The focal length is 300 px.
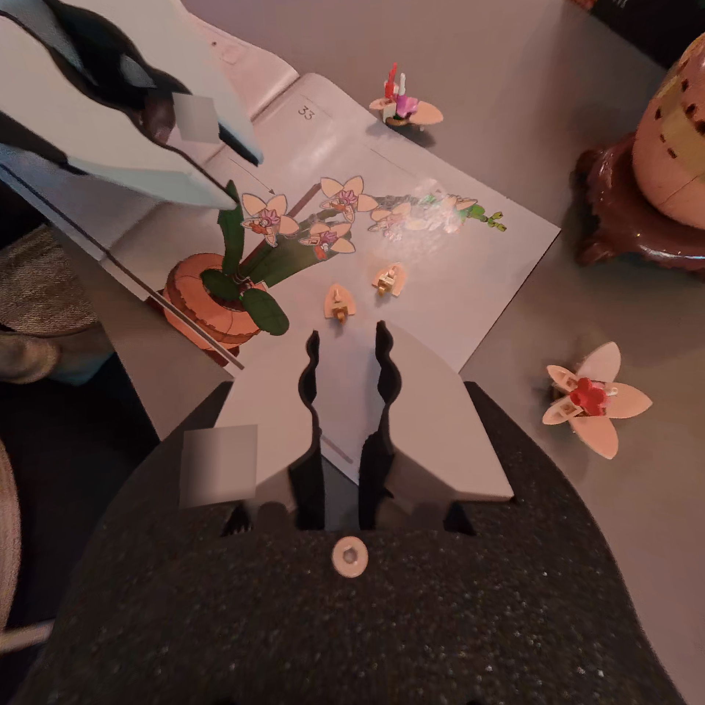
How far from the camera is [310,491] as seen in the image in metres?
0.08

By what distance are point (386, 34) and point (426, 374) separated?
10.13 inches

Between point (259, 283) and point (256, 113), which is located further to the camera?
point (256, 113)

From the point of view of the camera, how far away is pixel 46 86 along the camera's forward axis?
3.94 inches

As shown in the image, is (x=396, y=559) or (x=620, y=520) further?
(x=620, y=520)

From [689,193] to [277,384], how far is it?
169 millimetres

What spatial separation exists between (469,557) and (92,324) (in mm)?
331

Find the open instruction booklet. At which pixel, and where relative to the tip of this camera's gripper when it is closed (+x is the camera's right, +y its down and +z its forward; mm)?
(438, 305), offset (48, -14, 15)

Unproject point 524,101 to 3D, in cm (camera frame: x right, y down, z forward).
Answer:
(11.1, -16.1, 19.0)

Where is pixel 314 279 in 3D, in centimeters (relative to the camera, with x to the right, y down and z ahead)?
(-2.1, -4.0, 16.4)

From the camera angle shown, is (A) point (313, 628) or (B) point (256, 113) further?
(B) point (256, 113)

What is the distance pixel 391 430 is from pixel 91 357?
27.6cm

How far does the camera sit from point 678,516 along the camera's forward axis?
12.9 centimetres

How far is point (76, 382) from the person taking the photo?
0.780 ft

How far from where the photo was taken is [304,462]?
69mm

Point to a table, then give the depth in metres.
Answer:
[507, 125], 0.186 metres

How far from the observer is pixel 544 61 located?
197mm

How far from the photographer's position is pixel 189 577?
4.7 cm

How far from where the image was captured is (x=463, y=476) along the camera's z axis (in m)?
0.07
